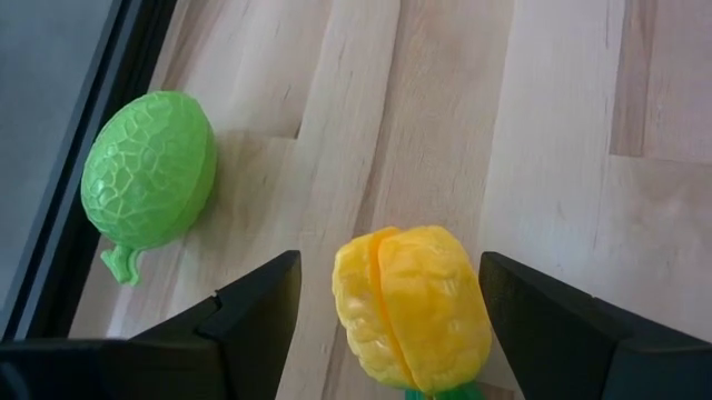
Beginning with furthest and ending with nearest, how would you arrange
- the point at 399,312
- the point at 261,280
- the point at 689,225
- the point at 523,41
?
the point at 523,41 → the point at 689,225 → the point at 399,312 → the point at 261,280

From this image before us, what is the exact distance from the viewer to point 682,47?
0.143 metres

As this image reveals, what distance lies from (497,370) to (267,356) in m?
0.098

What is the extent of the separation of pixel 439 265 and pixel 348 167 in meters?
0.070

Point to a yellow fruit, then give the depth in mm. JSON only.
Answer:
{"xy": [412, 306], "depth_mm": 108}

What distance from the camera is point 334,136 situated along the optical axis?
6.67 inches

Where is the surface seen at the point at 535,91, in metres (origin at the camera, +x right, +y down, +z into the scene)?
(0.075, -0.048, 0.153)

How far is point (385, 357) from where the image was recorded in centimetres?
11.2

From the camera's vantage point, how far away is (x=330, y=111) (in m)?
0.172

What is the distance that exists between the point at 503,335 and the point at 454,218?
0.064 metres

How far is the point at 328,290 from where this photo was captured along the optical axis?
0.156 meters

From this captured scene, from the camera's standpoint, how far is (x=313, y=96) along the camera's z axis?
17.6 cm

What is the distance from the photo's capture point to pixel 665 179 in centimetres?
13.5

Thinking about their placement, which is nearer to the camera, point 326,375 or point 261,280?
point 261,280

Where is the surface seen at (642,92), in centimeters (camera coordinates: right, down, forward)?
(11.4, -4.4, 14.3)

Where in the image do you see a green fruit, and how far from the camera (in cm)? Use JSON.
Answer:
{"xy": [148, 170], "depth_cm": 13.7}

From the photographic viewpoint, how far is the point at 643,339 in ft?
0.191

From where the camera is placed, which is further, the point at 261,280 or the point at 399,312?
the point at 399,312

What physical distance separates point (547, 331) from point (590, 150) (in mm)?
100
